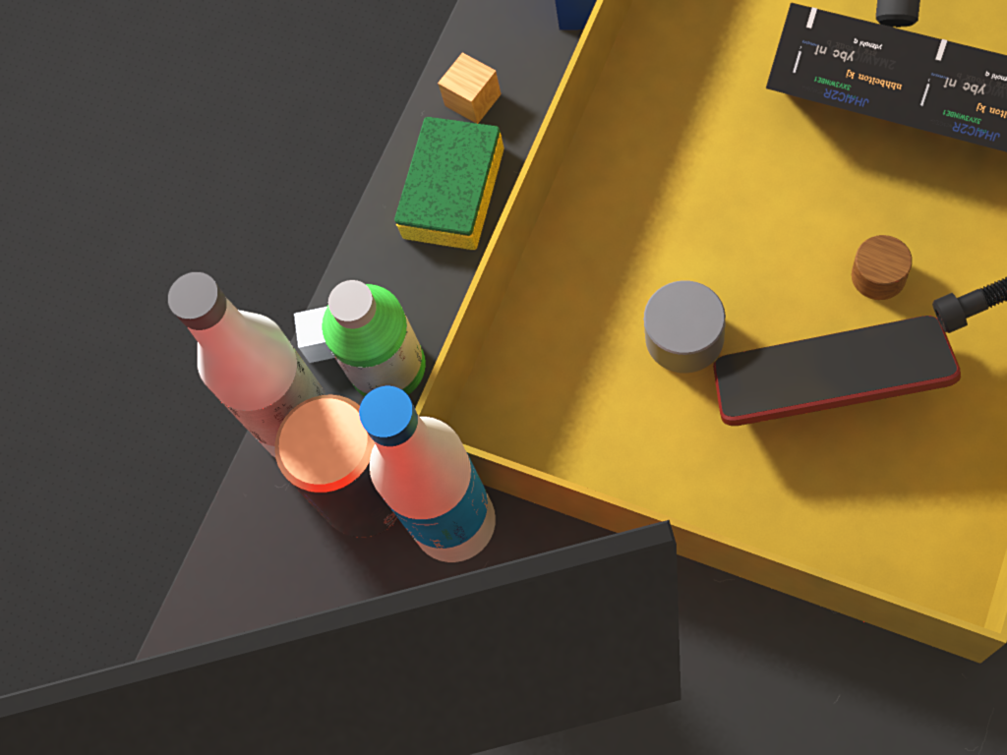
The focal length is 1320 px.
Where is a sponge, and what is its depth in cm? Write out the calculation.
Position in the image: (449, 183)
Opposite edges: (433, 243), (466, 121)
Apparent span = √((466 - 433)² + (243 - 121)²) = 126 px
Physical span ≈ 9.9 cm
Distance = focal length · physical span / apparent span = 1320 · 9.9 / 126 = 103.7 cm
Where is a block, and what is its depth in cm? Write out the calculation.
Position in the image: (312, 335)
Opposite edges: (309, 310), (317, 360)
Apparent span = √((317 - 309)² + (360 - 310)²) = 51 px
Physical span ≈ 3.8 cm
Distance = focal length · physical span / apparent span = 1320 · 3.8 / 51 = 98.4 cm
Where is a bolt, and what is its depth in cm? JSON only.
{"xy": [968, 305], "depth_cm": 89.2}
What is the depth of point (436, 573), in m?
0.932
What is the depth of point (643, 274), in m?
0.992
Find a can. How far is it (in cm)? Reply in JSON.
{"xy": [332, 464], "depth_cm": 84.1}
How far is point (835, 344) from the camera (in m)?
0.927
